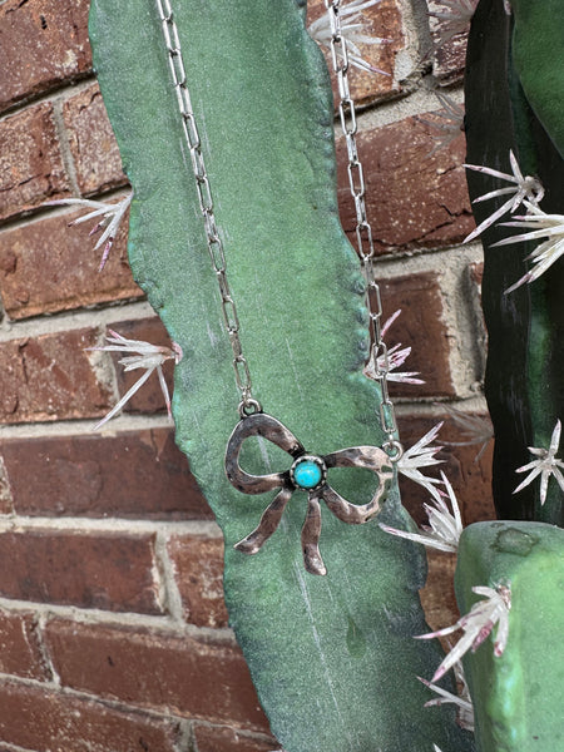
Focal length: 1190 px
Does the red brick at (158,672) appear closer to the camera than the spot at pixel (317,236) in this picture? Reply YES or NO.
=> NO.
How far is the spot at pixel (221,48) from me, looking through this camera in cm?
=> 62.3cm.
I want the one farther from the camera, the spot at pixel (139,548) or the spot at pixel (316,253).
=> The spot at pixel (139,548).
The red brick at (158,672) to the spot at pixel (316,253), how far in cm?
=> 42.4cm.
